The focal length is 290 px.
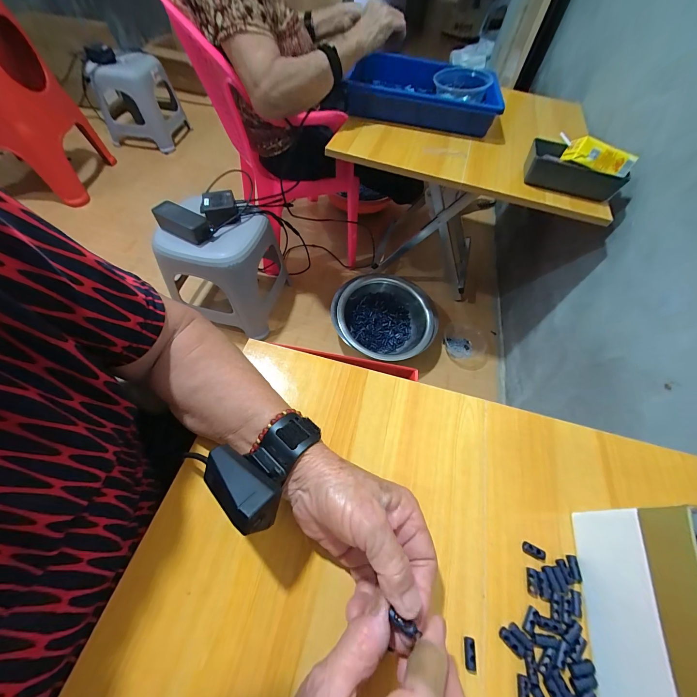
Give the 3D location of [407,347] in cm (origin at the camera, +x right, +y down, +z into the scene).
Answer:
(18.9, -0.2, 94.3)

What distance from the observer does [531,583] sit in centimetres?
25.9

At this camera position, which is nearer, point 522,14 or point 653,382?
point 653,382

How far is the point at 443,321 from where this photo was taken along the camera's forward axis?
3.559ft

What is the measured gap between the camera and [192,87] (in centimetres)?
166.6

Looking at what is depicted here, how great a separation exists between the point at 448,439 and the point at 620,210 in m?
0.67

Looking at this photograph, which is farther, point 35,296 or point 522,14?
point 522,14

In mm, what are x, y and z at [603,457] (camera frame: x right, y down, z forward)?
(285, 122, 327)

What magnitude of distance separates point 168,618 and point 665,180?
0.93 meters

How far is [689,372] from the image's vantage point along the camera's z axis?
0.41m

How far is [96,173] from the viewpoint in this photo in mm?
1540

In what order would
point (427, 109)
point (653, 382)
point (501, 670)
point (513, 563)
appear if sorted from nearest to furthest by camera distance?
point (501, 670) < point (513, 563) < point (653, 382) < point (427, 109)

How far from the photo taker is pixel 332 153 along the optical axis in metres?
0.64

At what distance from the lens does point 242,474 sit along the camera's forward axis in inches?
8.68

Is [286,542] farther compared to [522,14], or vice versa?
[522,14]

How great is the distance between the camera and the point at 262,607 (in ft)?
0.79

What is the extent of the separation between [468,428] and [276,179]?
2.961 feet

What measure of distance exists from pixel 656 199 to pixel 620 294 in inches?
6.86

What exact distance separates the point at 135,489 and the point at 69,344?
6.08 inches

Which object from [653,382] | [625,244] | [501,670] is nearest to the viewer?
[501,670]

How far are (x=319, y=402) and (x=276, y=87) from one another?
0.65 m

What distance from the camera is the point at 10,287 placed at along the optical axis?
165 mm

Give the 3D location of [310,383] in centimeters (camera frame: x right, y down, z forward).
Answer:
(-4.5, 4.2, 34.8)
